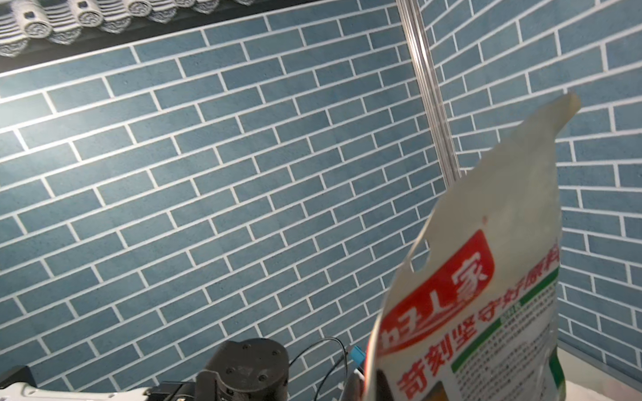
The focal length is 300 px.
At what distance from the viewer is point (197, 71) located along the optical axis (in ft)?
2.06

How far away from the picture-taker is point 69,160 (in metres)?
0.59

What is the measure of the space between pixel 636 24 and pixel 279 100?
1.906 feet

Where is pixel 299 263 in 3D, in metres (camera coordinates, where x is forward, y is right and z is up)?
(0.696, -0.044, -0.137)

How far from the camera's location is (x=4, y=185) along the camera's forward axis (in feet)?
1.88

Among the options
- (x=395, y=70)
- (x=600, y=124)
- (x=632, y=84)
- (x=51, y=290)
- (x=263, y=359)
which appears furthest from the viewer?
(x=395, y=70)

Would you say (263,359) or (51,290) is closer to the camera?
(263,359)

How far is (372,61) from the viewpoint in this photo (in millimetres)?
708

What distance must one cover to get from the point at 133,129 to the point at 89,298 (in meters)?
0.31

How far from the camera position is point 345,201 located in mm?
714

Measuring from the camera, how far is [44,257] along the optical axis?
593 mm

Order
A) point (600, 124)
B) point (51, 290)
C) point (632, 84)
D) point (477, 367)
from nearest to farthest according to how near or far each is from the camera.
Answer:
point (477, 367) → point (632, 84) → point (600, 124) → point (51, 290)

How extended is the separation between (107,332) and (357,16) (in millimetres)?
802

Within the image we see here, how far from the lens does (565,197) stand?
489 millimetres

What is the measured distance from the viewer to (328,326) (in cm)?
72.4

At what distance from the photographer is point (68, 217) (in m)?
0.60

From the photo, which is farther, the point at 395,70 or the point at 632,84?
the point at 395,70

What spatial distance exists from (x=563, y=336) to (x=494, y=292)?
2.363ft

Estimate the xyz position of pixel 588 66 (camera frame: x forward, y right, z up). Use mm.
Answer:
(396, 391, 184)

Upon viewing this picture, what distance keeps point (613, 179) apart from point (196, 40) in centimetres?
76.2

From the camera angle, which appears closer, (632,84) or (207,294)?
(632,84)

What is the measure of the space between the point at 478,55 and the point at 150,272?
0.77 meters

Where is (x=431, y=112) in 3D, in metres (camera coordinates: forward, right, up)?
(0.736, 0.285, 0.208)
